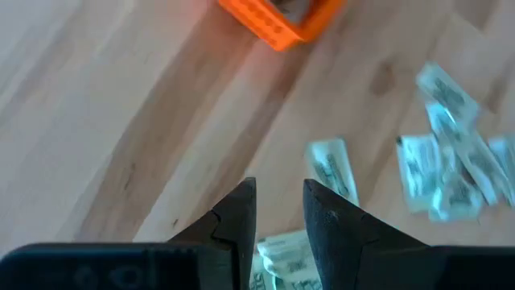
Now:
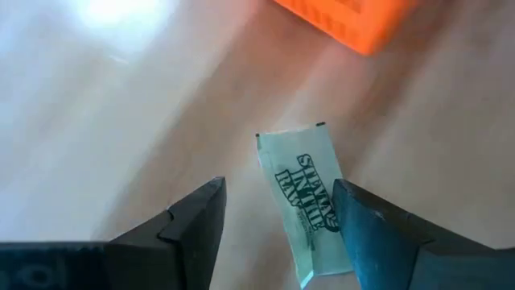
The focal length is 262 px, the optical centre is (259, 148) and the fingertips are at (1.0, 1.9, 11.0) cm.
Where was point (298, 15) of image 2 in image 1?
[239, 21]
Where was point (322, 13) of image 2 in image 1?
[256, 26]
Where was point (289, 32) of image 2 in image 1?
[230, 29]
